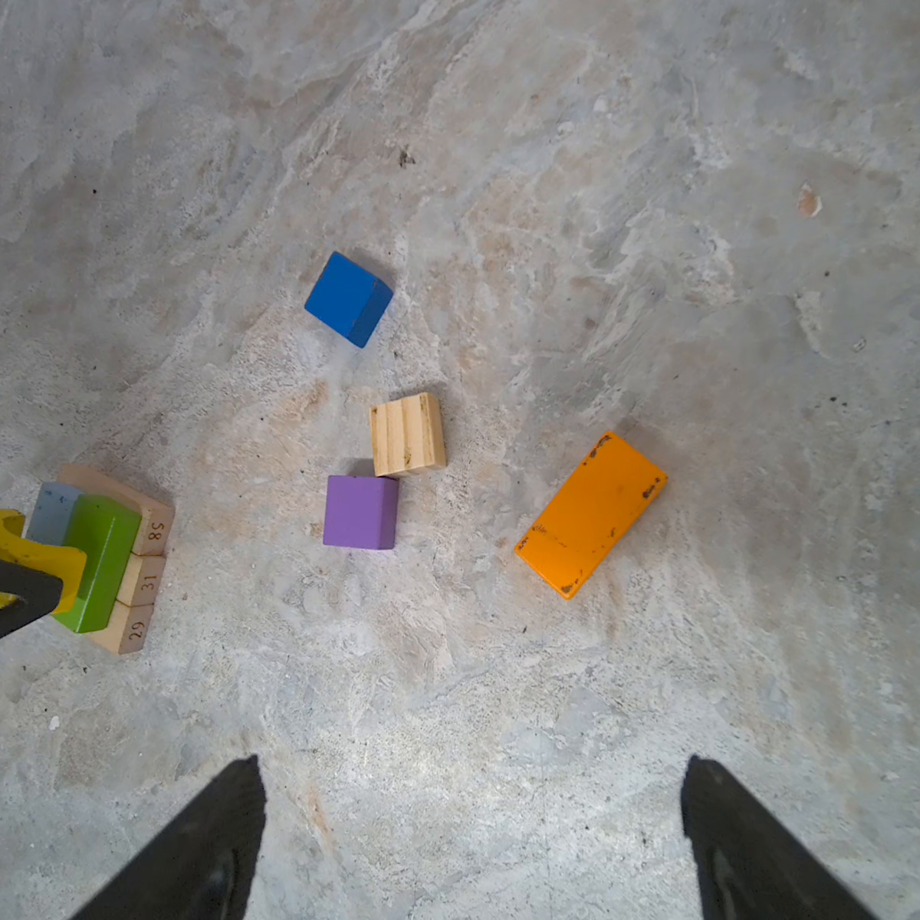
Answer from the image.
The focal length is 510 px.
A person stands in front of the camera, facing it. Which of their hands, left or right, is nearer to the tan bars? right
Suppose the picture were reflected as in a mirror. Where would the gripper sit relative to the orange bar, left or right? right
Is it accurate to tell a viewer of this photo that the orange bar sits on the left side of the tan bars? no
